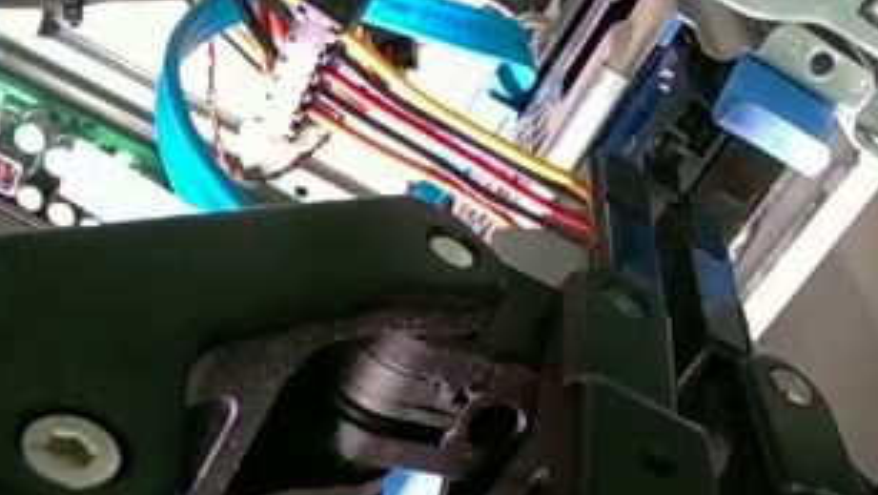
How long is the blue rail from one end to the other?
0.7 inches.
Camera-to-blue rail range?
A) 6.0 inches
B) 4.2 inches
A) 6.0 inches
